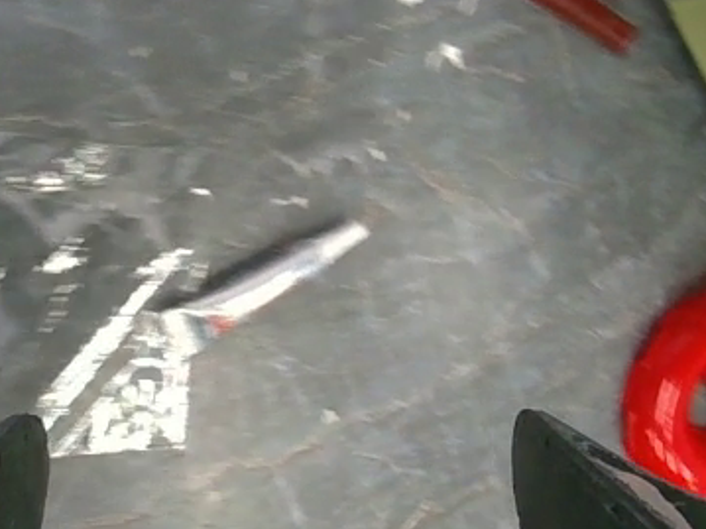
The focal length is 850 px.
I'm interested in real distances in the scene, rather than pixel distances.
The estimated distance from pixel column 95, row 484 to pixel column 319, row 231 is 0.11 metres.
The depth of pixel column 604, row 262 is 0.34 metres.
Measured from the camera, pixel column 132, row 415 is 0.26 metres away.
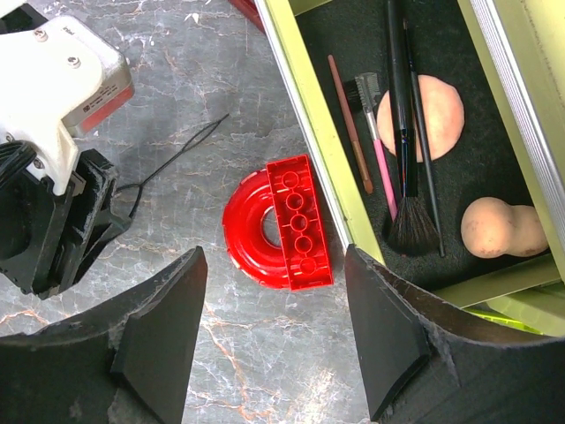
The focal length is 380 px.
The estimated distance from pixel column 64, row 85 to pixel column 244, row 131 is 0.16 metres.
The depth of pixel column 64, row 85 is 0.16 metres.
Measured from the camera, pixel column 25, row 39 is 0.16 metres away.
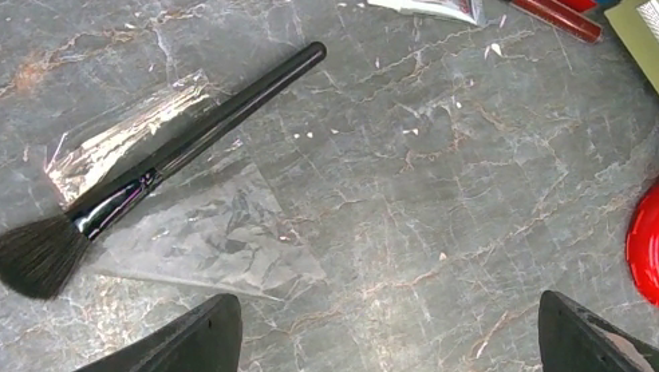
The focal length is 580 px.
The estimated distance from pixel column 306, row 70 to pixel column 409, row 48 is 0.06 metres.
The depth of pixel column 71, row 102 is 0.30 metres.
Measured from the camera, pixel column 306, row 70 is 0.32 metres away.
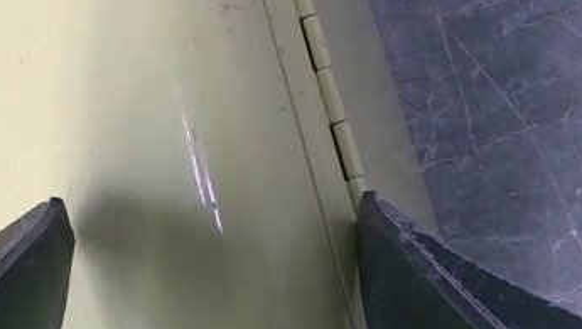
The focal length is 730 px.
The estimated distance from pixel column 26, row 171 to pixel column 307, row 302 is 0.07 metres.
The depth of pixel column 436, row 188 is 0.33 metres.
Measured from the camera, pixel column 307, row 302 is 0.14 metres away.
